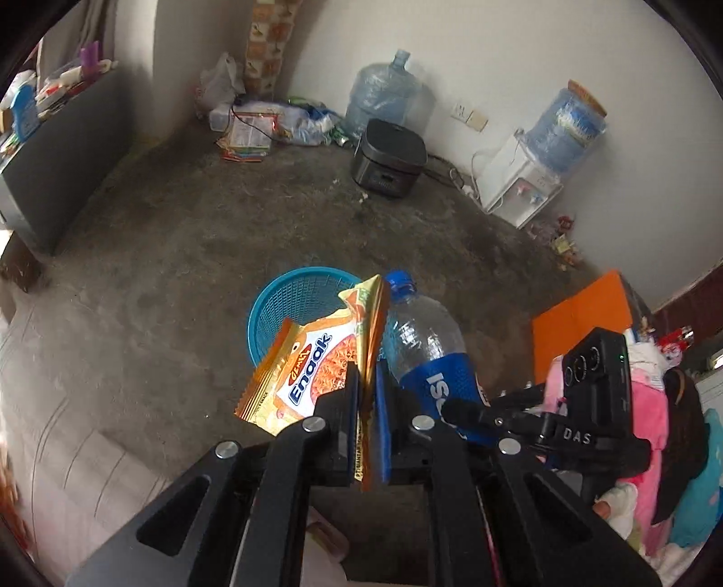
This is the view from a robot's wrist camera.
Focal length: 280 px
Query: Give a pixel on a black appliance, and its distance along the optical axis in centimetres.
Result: (389, 158), 81 cm
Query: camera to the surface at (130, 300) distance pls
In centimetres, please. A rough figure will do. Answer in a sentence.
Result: The surface at (130, 300) is at a depth of 54 cm.
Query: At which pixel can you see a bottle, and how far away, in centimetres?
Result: (429, 348), 18 cm
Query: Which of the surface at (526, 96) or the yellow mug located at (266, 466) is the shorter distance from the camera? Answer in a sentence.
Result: This image doesn't seem to have a yellow mug in it.
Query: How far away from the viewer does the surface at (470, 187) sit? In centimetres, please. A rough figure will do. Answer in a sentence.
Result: The estimated depth of the surface at (470, 187) from the camera is 125 cm.
